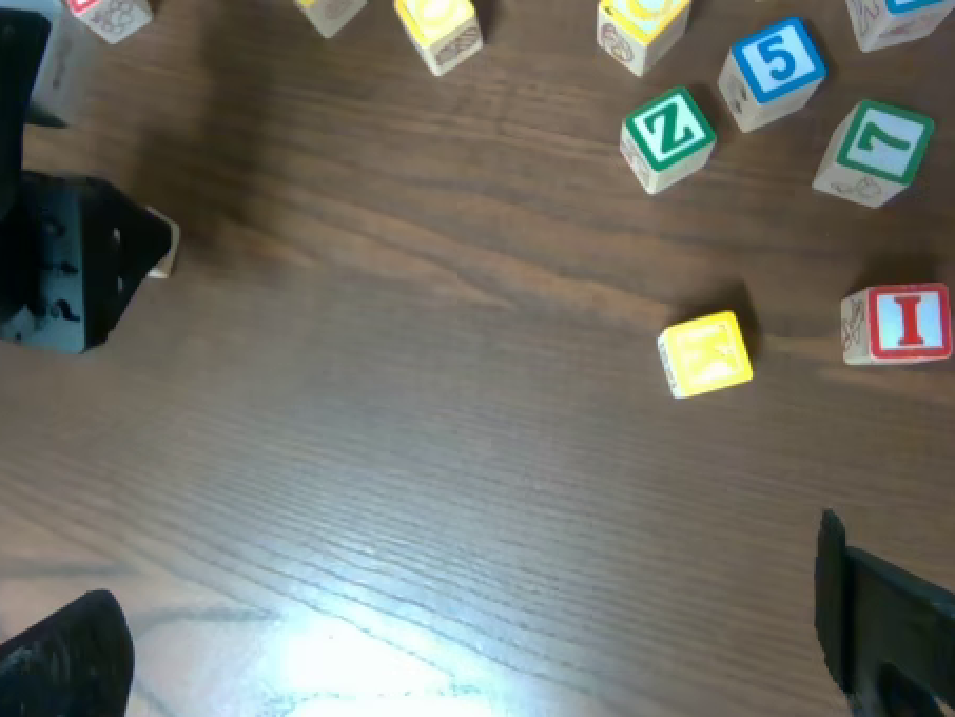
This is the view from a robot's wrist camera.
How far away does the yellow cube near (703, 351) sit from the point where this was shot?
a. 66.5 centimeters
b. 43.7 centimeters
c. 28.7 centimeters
c. 28.7 centimeters
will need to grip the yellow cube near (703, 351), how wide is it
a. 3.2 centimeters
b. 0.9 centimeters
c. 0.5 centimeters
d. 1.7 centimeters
a. 3.2 centimeters
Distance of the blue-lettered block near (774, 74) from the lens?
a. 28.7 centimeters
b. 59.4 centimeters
a. 28.7 centimeters
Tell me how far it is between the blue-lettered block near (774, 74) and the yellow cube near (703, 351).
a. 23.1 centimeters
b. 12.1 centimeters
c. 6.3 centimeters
b. 12.1 centimeters
